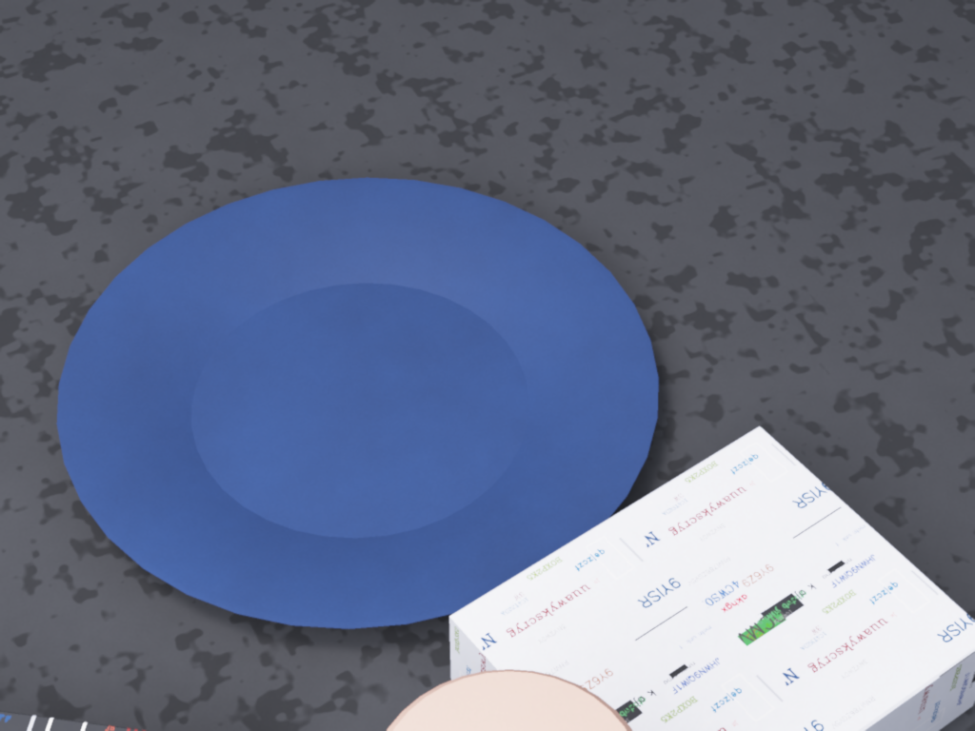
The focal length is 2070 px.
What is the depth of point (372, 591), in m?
0.649
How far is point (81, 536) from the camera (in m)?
0.680
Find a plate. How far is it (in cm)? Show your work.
Pixel: (356, 402)
Edges: (58, 403), (657, 403)
Span in pixels = 657 - 58 = 599 px
True span ≈ 20.2 cm
Depth = focal length × true span / span in pixels = 2070 × 20.2 / 599 = 69.8 cm
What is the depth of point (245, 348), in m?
0.731
